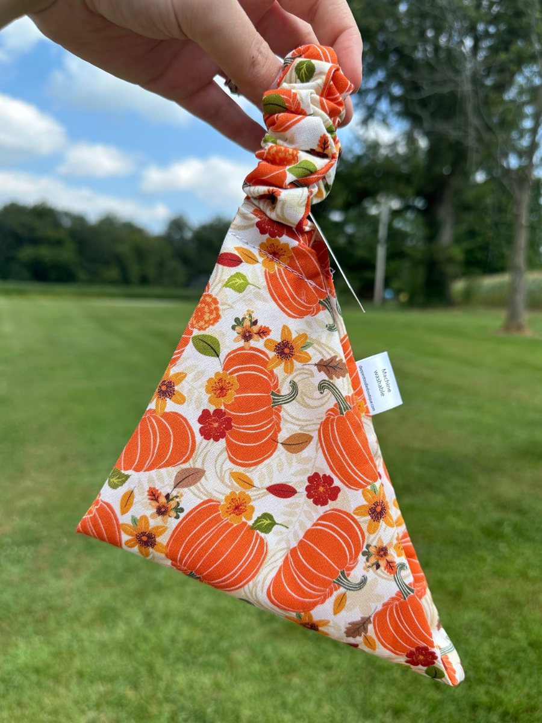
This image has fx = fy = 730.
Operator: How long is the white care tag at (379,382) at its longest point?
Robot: 2.4 cm
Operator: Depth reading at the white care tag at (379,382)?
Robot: 30.2 cm
